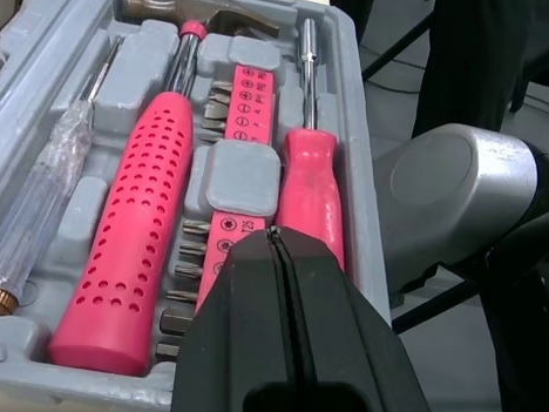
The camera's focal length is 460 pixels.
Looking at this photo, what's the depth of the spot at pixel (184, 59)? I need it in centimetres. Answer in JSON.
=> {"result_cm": 18.4}
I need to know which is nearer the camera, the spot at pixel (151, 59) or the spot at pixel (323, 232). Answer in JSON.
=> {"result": "spot at pixel (323, 232)"}
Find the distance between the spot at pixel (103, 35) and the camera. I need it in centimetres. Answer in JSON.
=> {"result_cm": 18.1}
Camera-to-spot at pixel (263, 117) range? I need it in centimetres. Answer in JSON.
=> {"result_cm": 16.6}
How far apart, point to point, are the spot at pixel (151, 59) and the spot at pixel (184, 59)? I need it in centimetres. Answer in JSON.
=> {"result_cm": 1.3}
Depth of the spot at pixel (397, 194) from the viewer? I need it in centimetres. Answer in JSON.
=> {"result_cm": 33.2}
